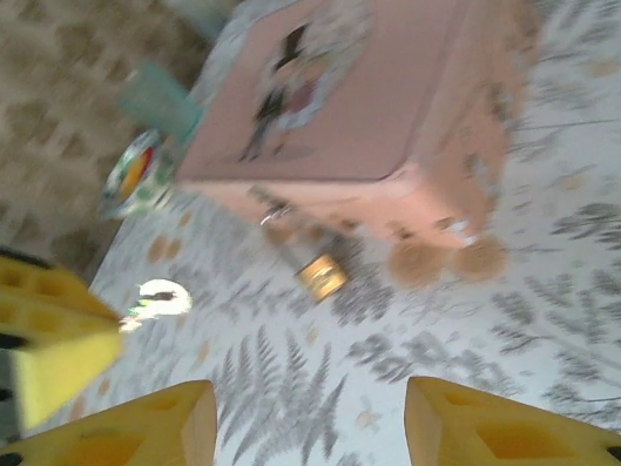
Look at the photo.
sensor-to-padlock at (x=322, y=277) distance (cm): 32
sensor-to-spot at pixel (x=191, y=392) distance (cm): 8
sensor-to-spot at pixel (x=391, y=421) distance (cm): 26
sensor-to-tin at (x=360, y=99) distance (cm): 27
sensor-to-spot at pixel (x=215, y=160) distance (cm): 36
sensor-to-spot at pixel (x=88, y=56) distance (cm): 69
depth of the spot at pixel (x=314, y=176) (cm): 26
